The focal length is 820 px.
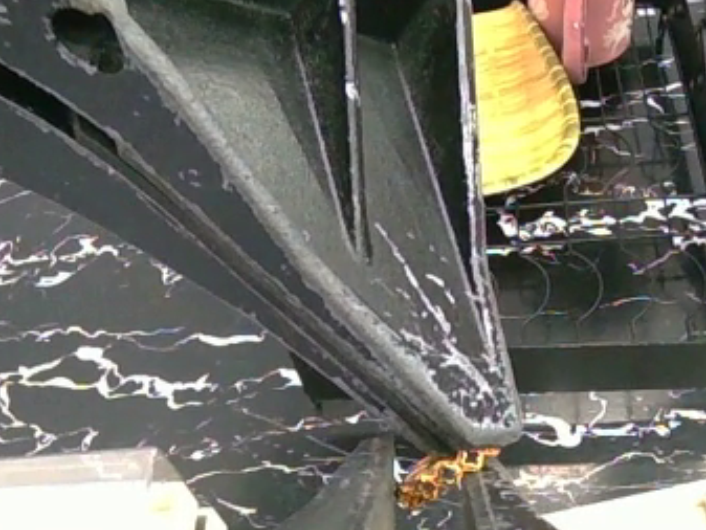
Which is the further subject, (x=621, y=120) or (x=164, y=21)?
(x=621, y=120)

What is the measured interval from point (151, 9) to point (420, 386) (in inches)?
2.49

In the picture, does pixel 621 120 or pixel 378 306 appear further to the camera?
pixel 621 120

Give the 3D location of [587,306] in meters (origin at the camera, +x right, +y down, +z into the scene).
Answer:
(0.164, 0.029, 0.557)

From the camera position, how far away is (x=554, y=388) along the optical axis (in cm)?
49.4

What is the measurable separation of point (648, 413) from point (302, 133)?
433mm

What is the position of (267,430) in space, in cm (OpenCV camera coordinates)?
(-5.6, 11.0, 54.1)

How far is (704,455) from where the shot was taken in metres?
0.469

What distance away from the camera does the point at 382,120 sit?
136 mm

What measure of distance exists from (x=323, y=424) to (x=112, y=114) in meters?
0.446

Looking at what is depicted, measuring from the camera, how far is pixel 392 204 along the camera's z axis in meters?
0.128

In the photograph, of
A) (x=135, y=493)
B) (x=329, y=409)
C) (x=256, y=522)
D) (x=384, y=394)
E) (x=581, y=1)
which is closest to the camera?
(x=384, y=394)

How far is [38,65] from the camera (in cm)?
10.6

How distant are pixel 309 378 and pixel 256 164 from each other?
16.20 inches

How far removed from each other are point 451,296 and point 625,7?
61.7 centimetres

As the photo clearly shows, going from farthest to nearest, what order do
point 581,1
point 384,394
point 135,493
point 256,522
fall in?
point 581,1, point 256,522, point 135,493, point 384,394

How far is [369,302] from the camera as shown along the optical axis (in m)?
0.115

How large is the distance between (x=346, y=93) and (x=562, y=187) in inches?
21.27

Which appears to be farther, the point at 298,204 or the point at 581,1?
the point at 581,1

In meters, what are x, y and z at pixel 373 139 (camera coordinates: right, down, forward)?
(0.004, -0.020, 0.132)

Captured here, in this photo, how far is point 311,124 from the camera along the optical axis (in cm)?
12.5

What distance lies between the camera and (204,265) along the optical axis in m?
0.122

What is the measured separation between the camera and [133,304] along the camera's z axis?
63.8 centimetres
